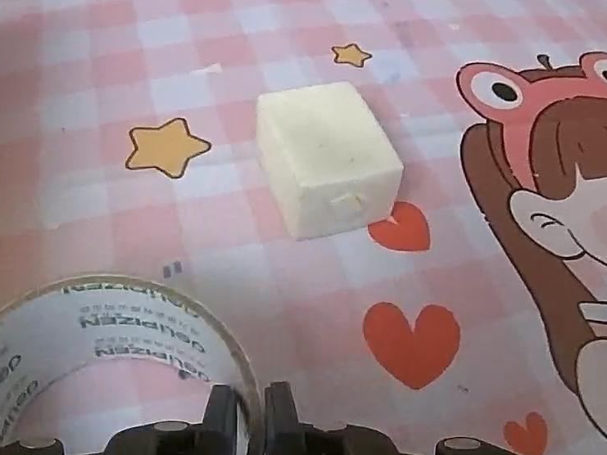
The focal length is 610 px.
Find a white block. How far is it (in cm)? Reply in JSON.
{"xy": [331, 164], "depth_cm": 20.9}
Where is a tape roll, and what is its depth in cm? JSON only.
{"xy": [76, 322], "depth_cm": 16.3}
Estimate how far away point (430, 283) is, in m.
0.21
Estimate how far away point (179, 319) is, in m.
0.15
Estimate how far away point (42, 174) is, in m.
0.24
